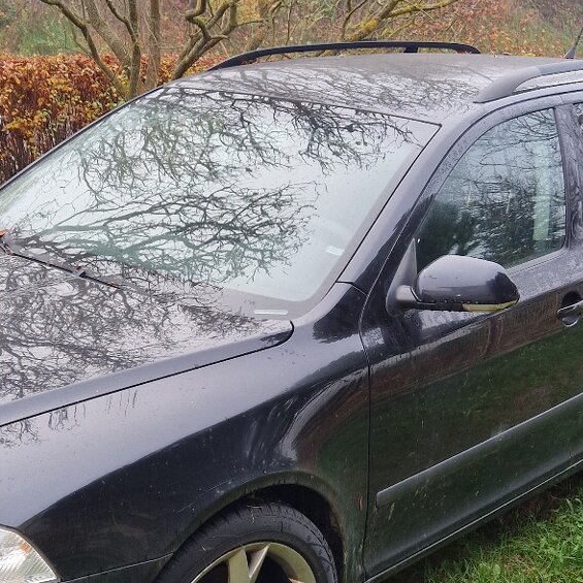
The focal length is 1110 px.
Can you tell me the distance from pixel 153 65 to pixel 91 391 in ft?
15.0

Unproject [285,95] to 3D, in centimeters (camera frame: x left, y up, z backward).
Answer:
(2, 64, -373)

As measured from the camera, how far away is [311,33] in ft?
30.6

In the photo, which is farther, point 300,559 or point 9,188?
point 9,188

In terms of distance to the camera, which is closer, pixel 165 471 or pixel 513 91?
pixel 165 471

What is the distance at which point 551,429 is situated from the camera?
3799 millimetres

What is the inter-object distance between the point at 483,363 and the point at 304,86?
1137mm

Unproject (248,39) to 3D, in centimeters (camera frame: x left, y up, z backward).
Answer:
(34, 195, -879)

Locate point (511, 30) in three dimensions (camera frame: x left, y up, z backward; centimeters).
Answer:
(-459, 545, -2416)

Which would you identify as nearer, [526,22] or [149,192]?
[149,192]

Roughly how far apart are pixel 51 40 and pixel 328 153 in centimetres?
1498

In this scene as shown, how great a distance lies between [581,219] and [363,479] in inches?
53.2

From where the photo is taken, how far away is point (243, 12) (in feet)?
26.5

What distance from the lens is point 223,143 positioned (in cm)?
357

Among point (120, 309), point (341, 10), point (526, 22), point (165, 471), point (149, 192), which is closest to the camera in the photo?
point (165, 471)

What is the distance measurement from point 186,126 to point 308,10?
566cm

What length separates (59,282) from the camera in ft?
10.2

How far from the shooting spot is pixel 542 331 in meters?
3.60

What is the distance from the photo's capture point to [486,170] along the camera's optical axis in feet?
11.4

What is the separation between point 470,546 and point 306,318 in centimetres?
152

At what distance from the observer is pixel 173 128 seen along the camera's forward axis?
374 centimetres

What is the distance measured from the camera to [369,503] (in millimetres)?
3071

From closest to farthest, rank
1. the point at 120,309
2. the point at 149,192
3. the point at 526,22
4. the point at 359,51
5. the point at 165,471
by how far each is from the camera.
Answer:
the point at 165,471
the point at 120,309
the point at 149,192
the point at 359,51
the point at 526,22
